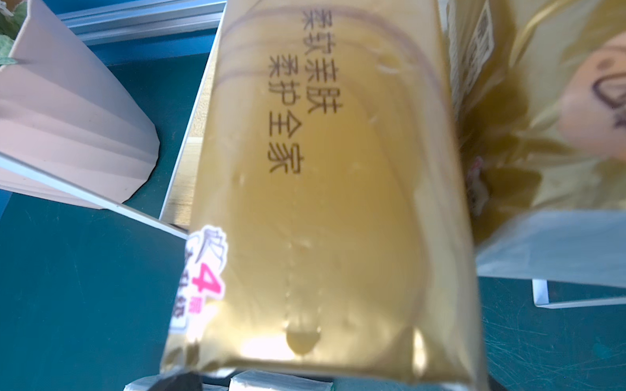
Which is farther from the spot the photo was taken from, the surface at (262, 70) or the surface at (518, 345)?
The surface at (518, 345).
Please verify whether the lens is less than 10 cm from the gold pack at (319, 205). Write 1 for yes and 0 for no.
1
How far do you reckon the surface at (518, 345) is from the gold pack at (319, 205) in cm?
~27.8 cm.
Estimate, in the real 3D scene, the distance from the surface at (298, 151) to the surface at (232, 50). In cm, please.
~4.1 cm.
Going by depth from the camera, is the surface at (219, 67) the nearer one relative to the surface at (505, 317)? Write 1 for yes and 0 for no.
1
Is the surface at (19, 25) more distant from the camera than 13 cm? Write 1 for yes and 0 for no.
1
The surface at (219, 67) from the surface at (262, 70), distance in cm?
~1.5 cm.
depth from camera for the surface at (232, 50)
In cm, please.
~8.5 cm.
